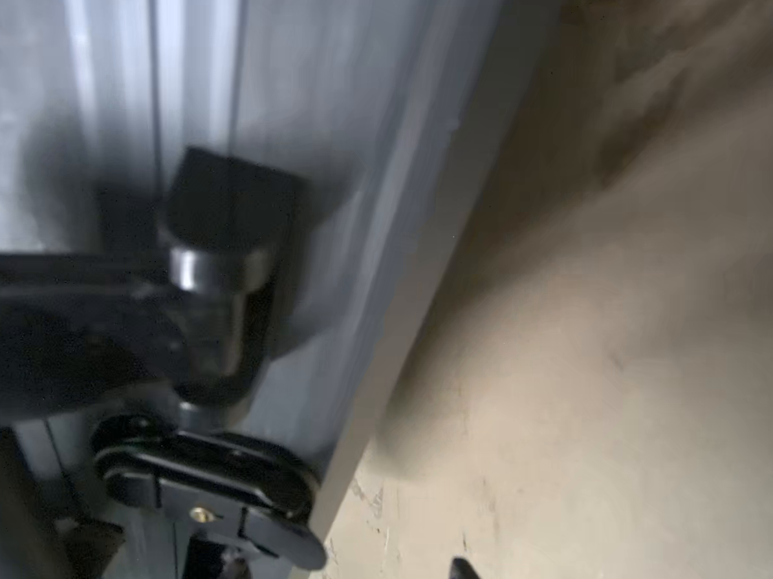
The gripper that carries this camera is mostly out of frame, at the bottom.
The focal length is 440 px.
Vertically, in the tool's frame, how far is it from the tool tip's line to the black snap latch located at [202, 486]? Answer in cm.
Jog 1 cm up.
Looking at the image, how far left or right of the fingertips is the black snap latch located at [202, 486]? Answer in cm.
Around 3 cm to the left.
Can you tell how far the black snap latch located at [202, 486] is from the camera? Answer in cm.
The black snap latch located at [202, 486] sits about 10 cm away.
